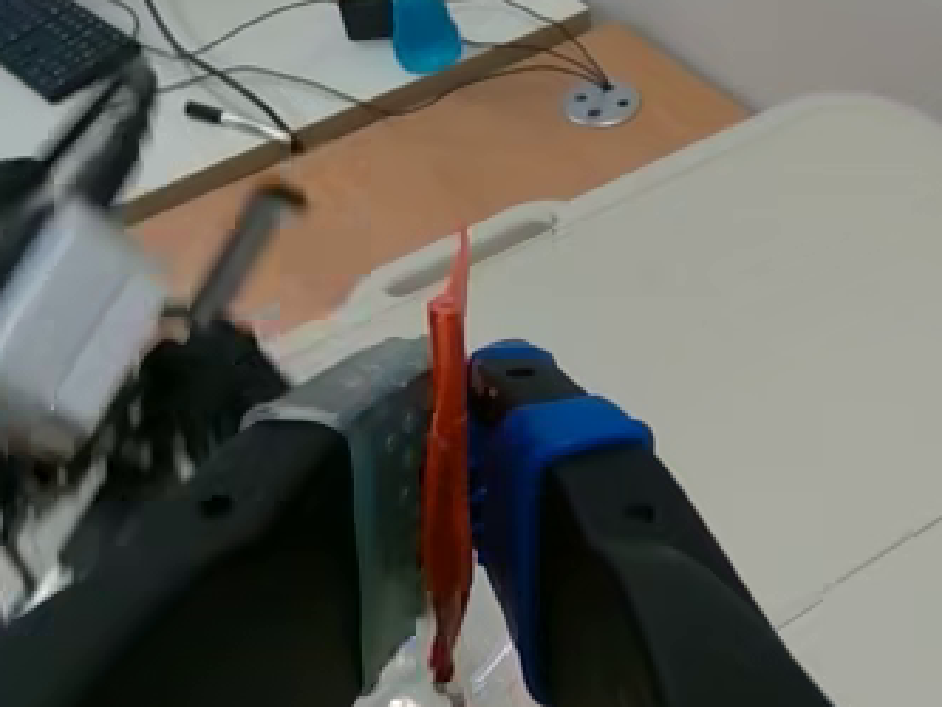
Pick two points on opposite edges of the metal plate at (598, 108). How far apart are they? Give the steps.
Physical span ≈ 7.4 cm
Edge pixels: (564, 106), (640, 106)
Apparent span = 640 − 564 = 76 px
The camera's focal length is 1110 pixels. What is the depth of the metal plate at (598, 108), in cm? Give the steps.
Depth = focal length × physical span / apparent span = 1110 × 7.4 / 76 = 108.1 cm
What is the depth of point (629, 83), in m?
1.088
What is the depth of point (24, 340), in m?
0.242
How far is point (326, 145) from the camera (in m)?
1.064
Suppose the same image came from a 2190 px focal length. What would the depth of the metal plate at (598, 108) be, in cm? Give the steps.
Depth = focal length × physical span / apparent span = 2190 × 7.4 / 76 = 213.2 cm
